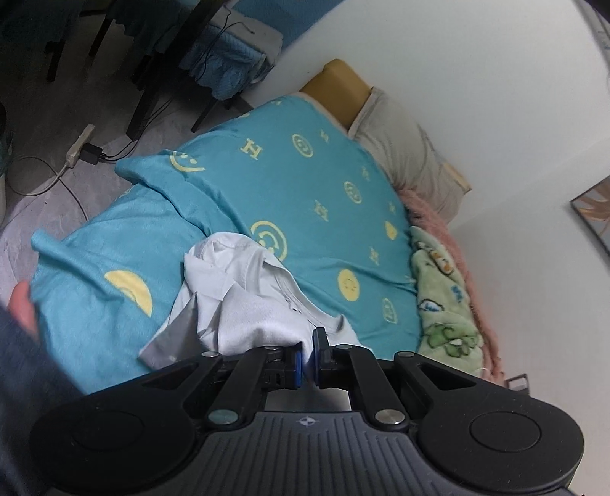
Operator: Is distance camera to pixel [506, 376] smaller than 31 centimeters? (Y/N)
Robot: N
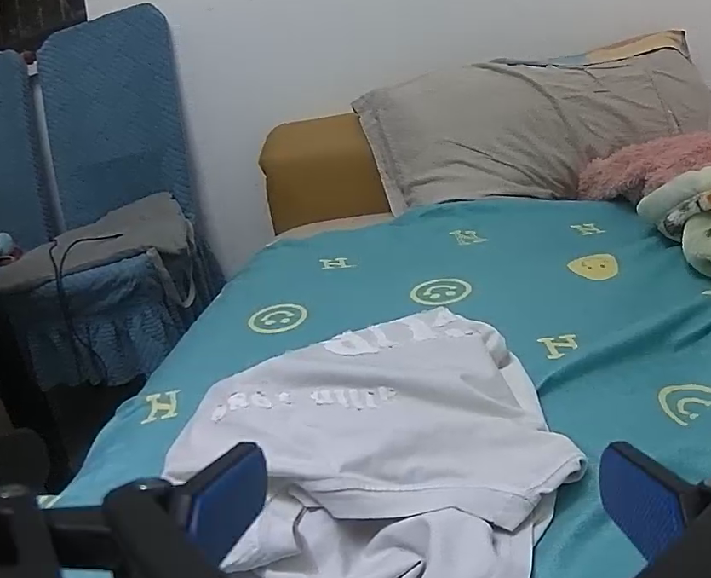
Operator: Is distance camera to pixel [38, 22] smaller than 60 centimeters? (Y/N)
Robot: N
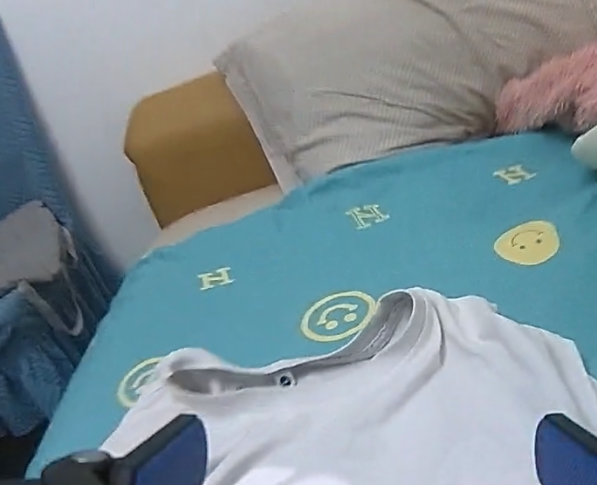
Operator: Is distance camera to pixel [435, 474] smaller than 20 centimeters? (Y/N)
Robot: N
